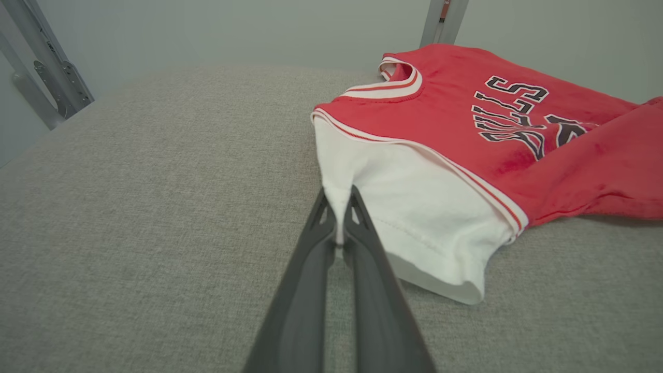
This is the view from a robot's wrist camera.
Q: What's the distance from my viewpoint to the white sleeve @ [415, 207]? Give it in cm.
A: 14.3 centimetres.
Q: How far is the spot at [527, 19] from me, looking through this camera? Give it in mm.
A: 542 millimetres.
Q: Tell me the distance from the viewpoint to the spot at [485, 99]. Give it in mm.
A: 282 millimetres.
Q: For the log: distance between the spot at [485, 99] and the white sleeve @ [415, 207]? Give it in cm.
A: 21.5 centimetres.
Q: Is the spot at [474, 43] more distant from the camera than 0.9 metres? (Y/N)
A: N.
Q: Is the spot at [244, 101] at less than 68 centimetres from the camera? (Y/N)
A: Y.
